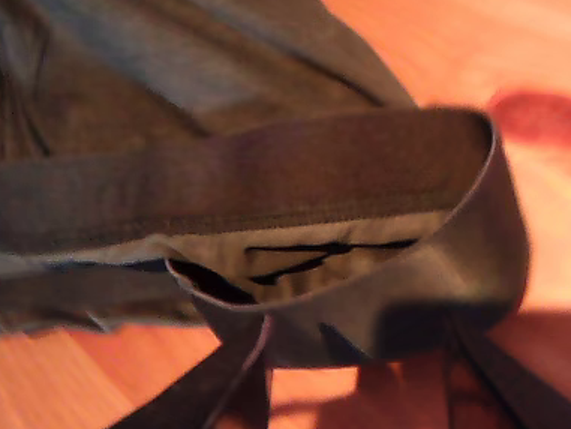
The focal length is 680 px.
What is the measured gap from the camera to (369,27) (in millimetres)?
247

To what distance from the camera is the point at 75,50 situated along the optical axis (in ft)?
0.864

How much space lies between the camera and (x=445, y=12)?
233 mm

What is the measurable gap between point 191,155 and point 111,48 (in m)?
0.069

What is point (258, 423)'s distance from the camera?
11.8 centimetres

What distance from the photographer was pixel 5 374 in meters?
0.277

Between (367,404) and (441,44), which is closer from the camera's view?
(367,404)

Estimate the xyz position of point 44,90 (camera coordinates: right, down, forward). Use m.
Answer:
(-0.092, -0.048, 0.272)

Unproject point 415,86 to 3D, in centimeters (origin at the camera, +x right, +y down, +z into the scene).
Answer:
(4.5, -4.4, 22.9)

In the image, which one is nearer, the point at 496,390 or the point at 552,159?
the point at 496,390

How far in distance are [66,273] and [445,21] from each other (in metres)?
0.163

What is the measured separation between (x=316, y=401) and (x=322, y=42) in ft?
0.380

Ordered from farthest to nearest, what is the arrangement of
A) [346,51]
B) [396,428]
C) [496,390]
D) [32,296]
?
[32,296] > [346,51] > [396,428] > [496,390]

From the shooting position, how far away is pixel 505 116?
210 millimetres

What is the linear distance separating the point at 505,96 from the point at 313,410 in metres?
0.115

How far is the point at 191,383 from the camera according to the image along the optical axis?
103 millimetres

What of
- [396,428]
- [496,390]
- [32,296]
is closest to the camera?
[496,390]

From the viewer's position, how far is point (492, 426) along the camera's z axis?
0.098 metres

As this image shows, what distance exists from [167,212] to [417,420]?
9.7cm

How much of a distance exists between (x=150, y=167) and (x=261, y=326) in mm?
105

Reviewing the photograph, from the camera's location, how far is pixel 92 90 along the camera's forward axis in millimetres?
264

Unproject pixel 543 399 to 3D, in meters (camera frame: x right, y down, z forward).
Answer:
(0.036, 0.026, 0.094)

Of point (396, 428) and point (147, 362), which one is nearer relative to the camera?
point (396, 428)
